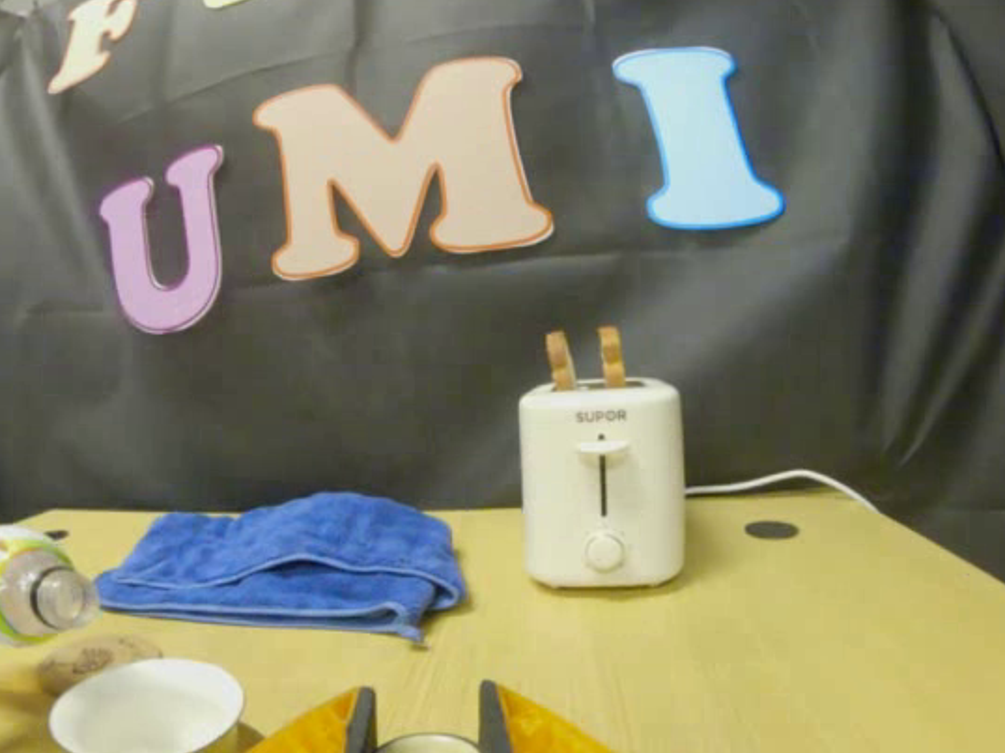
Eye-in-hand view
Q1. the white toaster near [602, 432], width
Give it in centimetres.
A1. Somewhere near 12.1 cm.

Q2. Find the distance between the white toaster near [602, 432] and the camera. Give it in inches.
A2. Roughly 16.4 in from the viewpoint.

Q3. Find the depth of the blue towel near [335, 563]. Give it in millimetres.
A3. I'd estimate 454 mm.

